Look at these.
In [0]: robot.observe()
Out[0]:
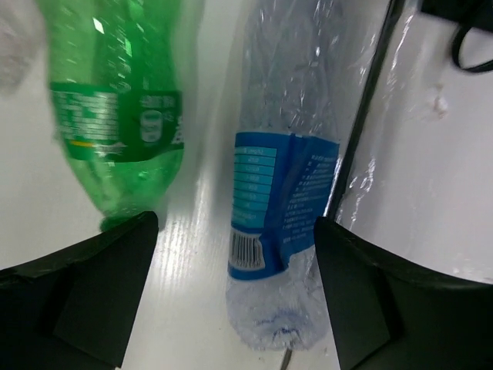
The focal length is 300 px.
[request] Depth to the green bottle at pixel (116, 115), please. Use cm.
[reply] around 12.5 centimetres
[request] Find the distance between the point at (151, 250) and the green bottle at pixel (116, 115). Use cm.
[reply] around 6.4 centimetres
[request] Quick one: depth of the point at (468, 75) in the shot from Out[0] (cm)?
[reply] around 17.5 centimetres
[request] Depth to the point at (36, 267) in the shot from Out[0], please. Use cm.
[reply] around 7.9 centimetres
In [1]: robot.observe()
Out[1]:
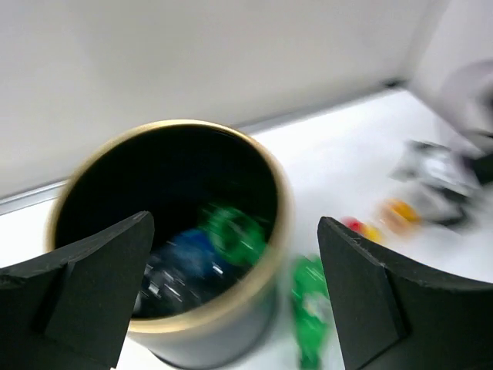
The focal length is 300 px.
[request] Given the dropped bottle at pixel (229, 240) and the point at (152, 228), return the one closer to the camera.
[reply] the point at (152, 228)
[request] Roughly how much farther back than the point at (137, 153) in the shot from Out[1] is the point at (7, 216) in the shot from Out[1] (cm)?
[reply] around 23.0 centimetres
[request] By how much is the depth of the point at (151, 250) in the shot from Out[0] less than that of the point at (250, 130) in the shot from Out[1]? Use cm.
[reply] 55.6 centimetres
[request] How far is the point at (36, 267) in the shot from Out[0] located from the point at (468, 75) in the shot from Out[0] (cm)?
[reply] around 22.6 centimetres
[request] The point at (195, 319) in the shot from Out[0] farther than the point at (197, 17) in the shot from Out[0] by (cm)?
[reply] around 4.6 centimetres
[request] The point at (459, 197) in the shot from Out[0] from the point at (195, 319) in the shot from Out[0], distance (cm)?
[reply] around 19.4 centimetres
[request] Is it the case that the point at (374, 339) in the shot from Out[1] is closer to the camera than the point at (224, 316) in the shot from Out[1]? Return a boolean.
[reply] true
